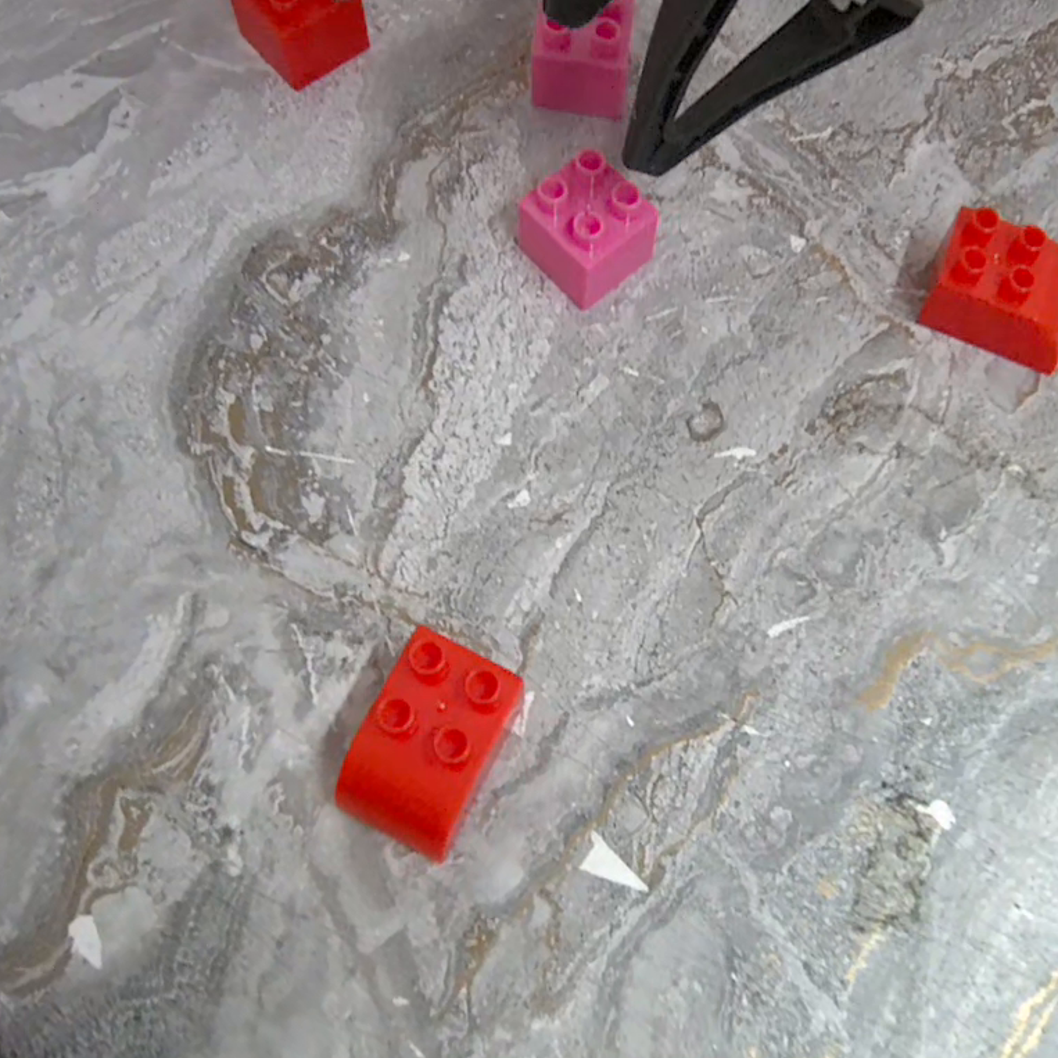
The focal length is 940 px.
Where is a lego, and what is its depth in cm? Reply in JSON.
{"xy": [413, 764], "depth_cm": 23.0}
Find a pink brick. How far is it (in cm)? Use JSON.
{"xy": [590, 221], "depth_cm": 28.2}
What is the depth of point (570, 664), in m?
0.262
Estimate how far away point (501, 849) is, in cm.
24.6
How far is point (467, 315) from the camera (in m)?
0.293
